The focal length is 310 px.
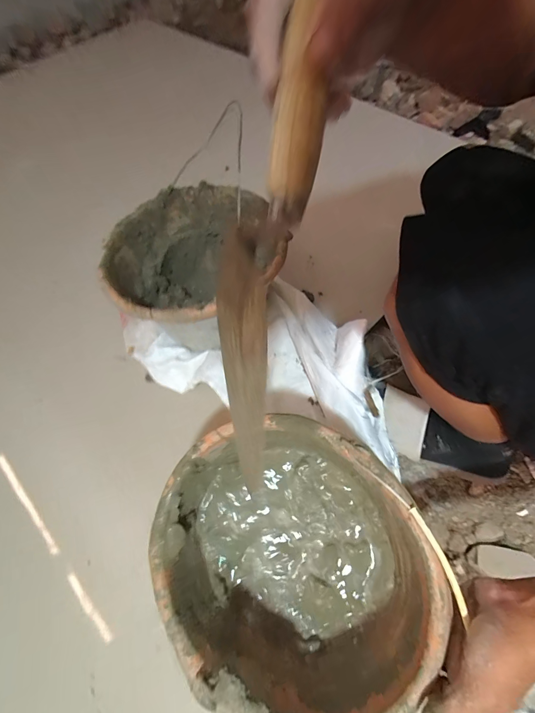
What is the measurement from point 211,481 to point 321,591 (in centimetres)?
18.1

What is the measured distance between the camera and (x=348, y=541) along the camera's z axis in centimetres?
37.6

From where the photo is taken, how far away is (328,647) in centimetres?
33.9

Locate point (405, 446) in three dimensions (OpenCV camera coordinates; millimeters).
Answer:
(219, 143, 487)

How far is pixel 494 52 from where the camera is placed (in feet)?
0.812

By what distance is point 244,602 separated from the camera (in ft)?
1.219

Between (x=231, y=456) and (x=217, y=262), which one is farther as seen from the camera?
(x=217, y=262)

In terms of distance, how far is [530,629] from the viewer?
23.1 centimetres

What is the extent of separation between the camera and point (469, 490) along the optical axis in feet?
1.657

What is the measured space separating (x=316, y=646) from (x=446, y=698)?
14.7 centimetres

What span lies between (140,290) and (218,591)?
1.501 ft

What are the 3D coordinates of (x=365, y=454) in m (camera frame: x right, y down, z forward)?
(0.098, 0.098, 0.309)

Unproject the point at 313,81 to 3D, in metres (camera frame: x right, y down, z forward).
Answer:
(0.025, -0.151, 0.170)

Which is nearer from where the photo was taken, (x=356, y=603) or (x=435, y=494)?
(x=356, y=603)

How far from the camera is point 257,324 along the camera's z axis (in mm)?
163

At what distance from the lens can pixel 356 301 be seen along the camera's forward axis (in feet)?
2.263

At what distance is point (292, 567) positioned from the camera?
0.379 m

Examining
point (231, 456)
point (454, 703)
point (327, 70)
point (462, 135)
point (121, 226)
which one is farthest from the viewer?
point (462, 135)

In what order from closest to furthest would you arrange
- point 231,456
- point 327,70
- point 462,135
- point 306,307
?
point 327,70 < point 231,456 < point 306,307 < point 462,135

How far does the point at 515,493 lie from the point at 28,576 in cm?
83.9

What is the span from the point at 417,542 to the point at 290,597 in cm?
18.3

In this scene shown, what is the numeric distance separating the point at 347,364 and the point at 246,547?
0.281 metres

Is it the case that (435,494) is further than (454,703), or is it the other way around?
(435,494)
